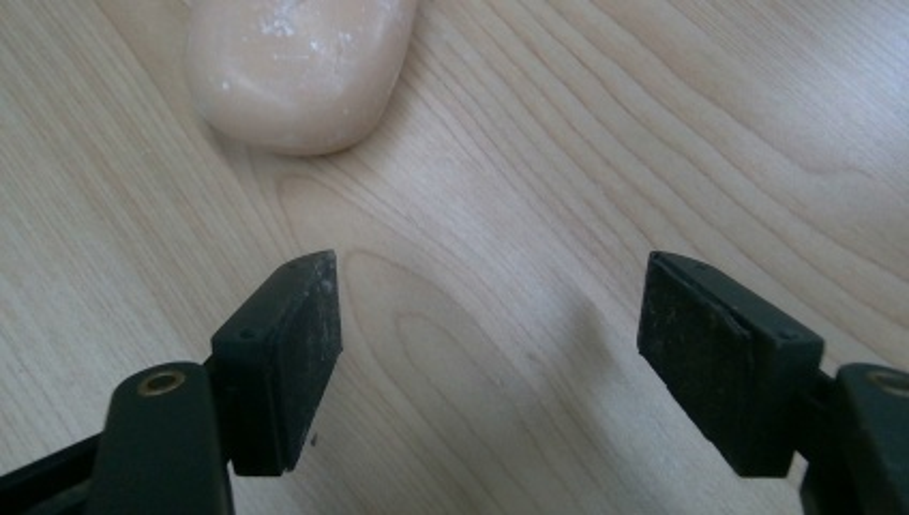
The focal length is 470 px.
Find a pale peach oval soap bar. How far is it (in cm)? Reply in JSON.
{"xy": [294, 61], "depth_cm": 11.1}
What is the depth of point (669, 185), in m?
0.13
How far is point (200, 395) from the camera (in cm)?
6.0
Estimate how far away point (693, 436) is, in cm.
11.4
